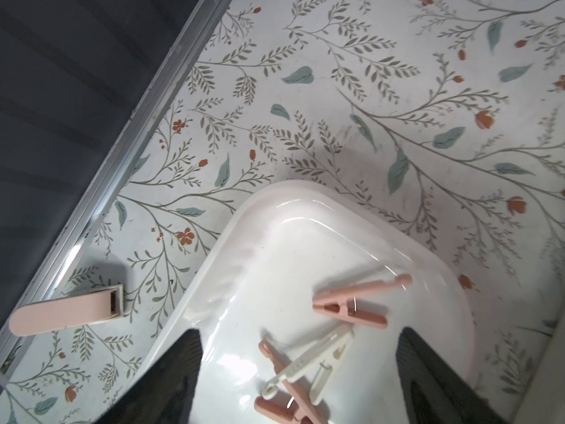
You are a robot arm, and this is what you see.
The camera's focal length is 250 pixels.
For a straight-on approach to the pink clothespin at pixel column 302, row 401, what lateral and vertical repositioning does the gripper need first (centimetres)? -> Right 0.3 centimeters, down 12.8 centimeters
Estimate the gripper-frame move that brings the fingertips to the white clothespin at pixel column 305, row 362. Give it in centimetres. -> Right 0.6 centimeters, down 10.5 centimeters, forward 5.7 centimeters
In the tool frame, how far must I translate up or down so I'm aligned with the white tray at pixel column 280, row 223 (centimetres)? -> Down 2.9 centimeters
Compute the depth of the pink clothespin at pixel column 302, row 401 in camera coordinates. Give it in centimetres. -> Approx. 19.2 centimeters
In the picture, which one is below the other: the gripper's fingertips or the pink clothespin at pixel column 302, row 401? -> The pink clothespin at pixel column 302, row 401
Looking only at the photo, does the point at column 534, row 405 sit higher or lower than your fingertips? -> Lower
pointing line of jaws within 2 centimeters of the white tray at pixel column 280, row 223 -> No
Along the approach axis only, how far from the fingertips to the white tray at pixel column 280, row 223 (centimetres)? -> Approx. 12.5 centimeters
